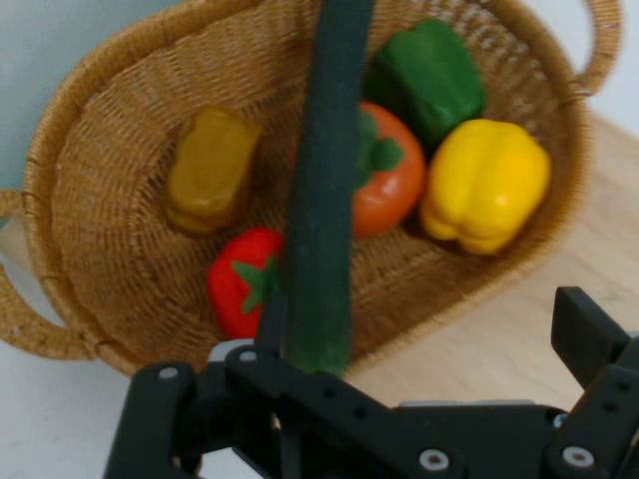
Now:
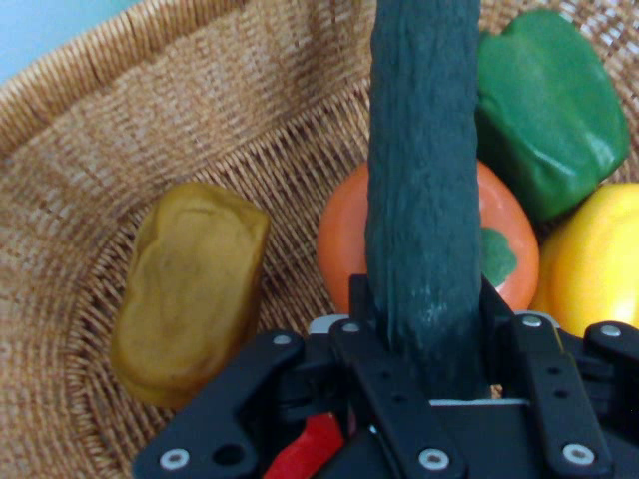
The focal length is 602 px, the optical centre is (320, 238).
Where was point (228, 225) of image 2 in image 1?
[237, 128]
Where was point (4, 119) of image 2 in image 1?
[112, 53]
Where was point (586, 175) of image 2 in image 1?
[453, 113]
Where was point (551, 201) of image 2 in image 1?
[432, 128]
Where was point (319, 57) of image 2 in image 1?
[302, 46]
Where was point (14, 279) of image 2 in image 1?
[101, 159]
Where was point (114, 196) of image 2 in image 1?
[166, 118]
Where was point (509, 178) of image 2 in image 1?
[410, 116]
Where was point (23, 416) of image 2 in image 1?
[100, 242]
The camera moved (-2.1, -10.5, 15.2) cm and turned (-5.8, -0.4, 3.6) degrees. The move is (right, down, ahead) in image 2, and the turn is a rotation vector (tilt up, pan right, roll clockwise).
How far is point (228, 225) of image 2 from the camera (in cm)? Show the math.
Same point in image 1: (237, 128)
Lens distortion: small
Corrected for the turn = (237, 128) rotated by (5.8, 0.4, -3.6) degrees = (231, 69)
Shift in y = 69 - 225 = -156 px
Pixels from centre = 69 - 238 = -169 px
Depth = (focal length * move down - pixels from centre * move ahead) / shift = (602 * (-10.5) - (-169) * 15.2) / (-156) = (-6321 - (-2568.8)) / (-156) = -3752.2 / (-156) = 24.1 cm
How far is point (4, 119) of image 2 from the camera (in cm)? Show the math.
Same point in image 1: (112, 53)
Lens distortion: small
Corrected for the turn = (112, 53) rotated by (5.8, 0.4, -3.6) degrees = (96, -1)
Shift in y = -1 - 119 = -120 px
Pixels from centre = -1 - 238 = -239 px
Depth = (focal length * move down - pixels from centre * move ahead) / shift = (602 * (-10.5) - (-239) * 15.2) / (-120) = (-6321 - (-3632.8)) / (-120) = -2688.2 / (-120) = 22.4 cm
